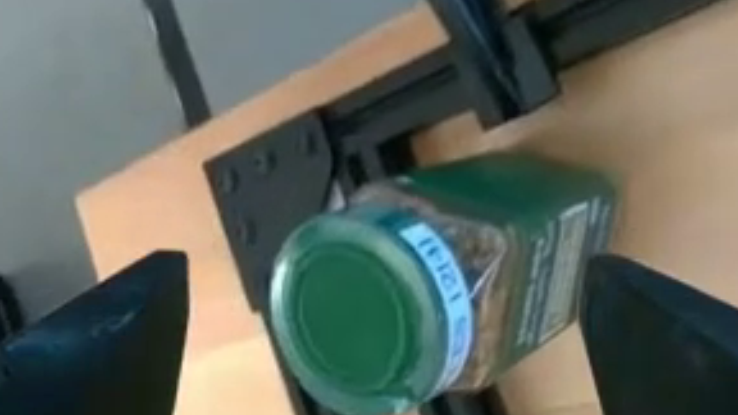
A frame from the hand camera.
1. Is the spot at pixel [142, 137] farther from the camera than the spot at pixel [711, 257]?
yes
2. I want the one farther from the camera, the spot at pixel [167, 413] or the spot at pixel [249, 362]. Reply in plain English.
That's the spot at pixel [249, 362].
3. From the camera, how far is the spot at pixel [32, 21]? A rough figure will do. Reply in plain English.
Maybe 67 inches.
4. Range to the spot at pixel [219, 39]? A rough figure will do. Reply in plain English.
Maybe 55 inches.
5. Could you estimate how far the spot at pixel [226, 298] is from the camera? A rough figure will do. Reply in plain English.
Around 14 inches.
